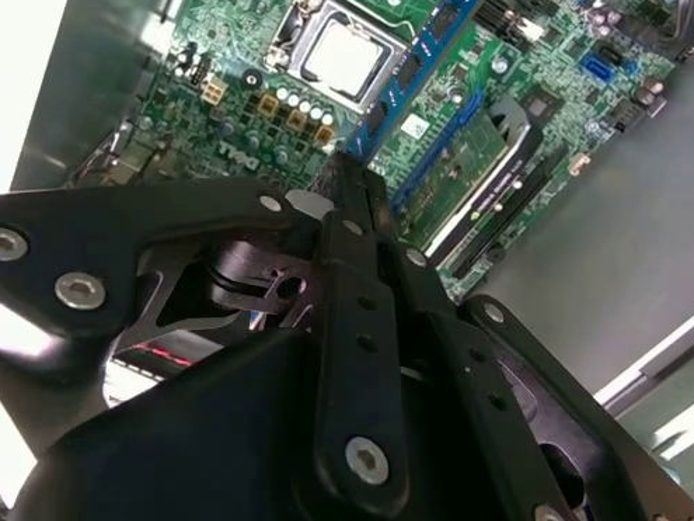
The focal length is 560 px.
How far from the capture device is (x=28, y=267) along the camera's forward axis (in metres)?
0.069

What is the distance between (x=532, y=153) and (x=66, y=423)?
236mm

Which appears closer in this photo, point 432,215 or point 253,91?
point 432,215

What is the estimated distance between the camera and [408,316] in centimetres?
10.9

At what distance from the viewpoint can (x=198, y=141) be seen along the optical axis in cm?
32.7

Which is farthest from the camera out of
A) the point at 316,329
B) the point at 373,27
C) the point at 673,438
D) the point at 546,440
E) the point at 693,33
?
the point at 673,438

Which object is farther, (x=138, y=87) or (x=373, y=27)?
(x=138, y=87)

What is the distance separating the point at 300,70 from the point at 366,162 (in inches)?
6.03

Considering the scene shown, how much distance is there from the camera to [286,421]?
7.3 cm

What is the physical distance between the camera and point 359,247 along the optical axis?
0.121 metres

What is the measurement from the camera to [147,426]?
6.3 centimetres

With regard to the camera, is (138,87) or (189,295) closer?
(189,295)

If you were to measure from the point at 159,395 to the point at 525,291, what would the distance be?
0.995ft

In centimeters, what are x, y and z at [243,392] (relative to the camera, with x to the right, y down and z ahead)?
(-1.4, 1.8, 7.4)

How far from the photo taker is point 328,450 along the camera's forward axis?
6.4 cm

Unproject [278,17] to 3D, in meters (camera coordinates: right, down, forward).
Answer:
(-0.037, -0.129, 0.287)

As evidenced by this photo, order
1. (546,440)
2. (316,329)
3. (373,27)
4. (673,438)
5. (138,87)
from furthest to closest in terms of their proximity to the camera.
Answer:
1. (673,438)
2. (138,87)
3. (373,27)
4. (546,440)
5. (316,329)

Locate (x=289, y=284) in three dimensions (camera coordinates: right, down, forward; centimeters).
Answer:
(-1.2, 0.5, 11.7)

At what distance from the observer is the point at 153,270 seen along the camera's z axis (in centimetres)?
9.3

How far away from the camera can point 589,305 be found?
28.9cm

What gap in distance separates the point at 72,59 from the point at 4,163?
1.69 inches

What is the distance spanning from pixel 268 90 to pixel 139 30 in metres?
0.079

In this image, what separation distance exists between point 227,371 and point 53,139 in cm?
18.0
